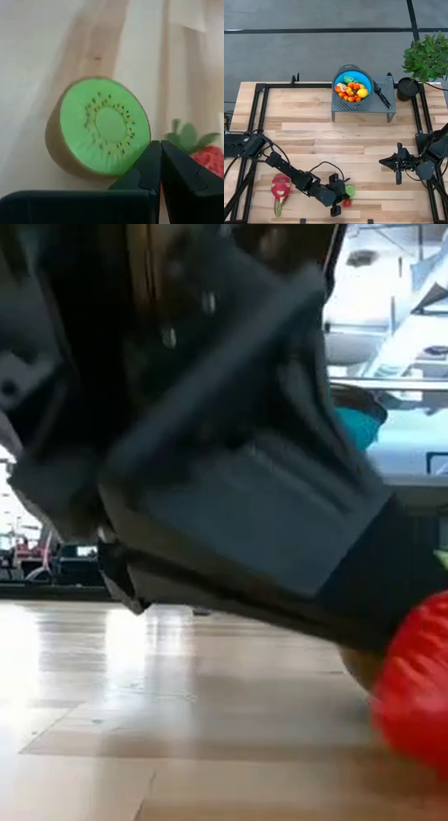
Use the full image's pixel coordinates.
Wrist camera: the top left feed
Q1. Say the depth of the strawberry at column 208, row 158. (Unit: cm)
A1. 9.5 centimeters.

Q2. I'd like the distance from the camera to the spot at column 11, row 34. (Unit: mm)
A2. 156 millimeters.

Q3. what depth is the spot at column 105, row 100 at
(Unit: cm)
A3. 9.7 centimeters.

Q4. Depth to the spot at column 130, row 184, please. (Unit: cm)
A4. 6.0 centimeters.

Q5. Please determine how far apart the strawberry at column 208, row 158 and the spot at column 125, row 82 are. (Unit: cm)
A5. 8.1 centimeters.

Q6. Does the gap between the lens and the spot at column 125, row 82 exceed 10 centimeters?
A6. Yes.

